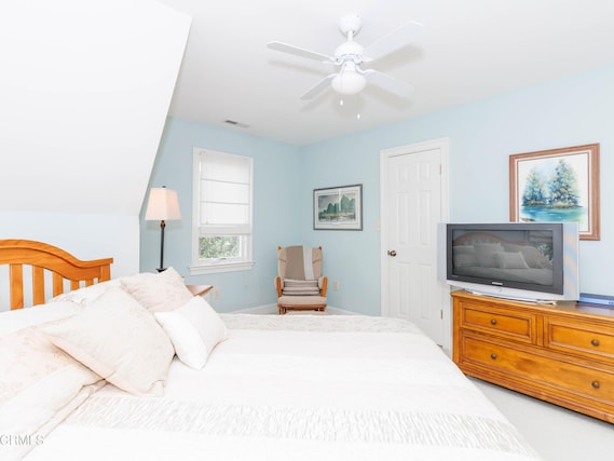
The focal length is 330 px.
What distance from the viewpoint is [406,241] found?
3876 millimetres

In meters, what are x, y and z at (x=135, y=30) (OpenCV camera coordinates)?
(-0.90, -1.05, 1.70)

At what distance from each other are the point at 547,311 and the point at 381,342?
1.44 metres

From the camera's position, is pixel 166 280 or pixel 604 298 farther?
pixel 604 298

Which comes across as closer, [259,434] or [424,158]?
[259,434]

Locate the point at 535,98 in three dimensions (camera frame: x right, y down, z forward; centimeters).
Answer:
(198, -114, 295)

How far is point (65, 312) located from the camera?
1448mm

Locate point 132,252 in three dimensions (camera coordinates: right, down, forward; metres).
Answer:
(-1.35, 0.17, 2.49)

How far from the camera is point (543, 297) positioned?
8.27ft

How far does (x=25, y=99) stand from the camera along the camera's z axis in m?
1.57

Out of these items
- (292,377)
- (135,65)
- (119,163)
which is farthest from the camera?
(119,163)

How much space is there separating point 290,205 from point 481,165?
8.52 feet

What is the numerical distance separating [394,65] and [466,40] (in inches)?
19.7

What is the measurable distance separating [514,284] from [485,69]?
67.0 inches

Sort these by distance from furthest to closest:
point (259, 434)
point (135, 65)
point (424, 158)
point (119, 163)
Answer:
point (424, 158) → point (119, 163) → point (135, 65) → point (259, 434)

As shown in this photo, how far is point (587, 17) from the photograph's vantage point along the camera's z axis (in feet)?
6.59

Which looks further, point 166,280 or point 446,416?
point 166,280

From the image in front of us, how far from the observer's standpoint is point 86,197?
6.99 ft

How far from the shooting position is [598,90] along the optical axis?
2658 millimetres

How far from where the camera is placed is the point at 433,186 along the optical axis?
143 inches

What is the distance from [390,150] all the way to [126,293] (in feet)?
10.8

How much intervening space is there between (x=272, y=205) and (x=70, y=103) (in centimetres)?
315

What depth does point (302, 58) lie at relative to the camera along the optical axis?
2405 millimetres
